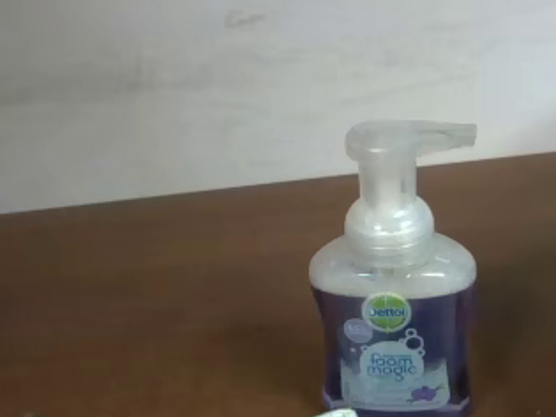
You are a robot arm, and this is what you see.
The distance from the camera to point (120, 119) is 0.612 meters.
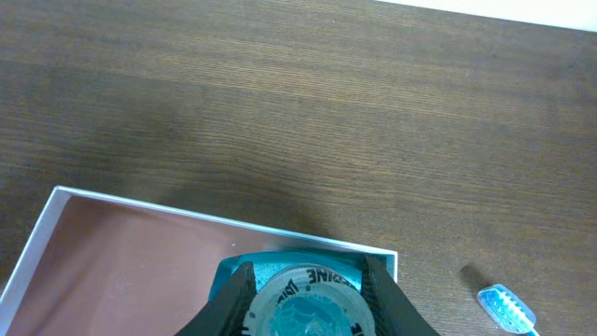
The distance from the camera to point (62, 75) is 0.295 meters.
